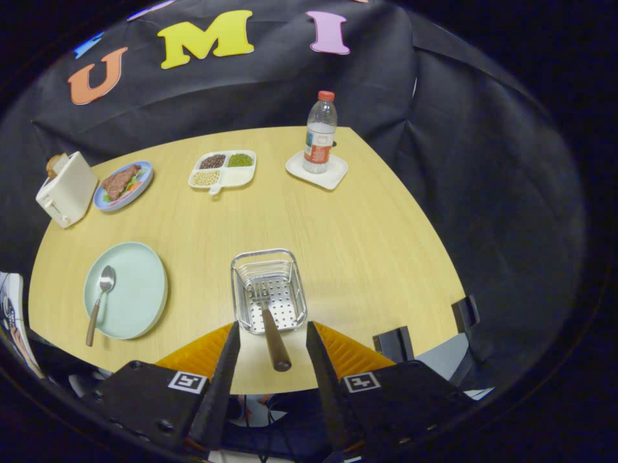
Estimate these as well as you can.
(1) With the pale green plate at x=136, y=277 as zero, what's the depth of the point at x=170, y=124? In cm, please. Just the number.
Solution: 30.7
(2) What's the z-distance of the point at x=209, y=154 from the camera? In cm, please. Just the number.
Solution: 49.2
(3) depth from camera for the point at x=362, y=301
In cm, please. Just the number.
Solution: 29.5
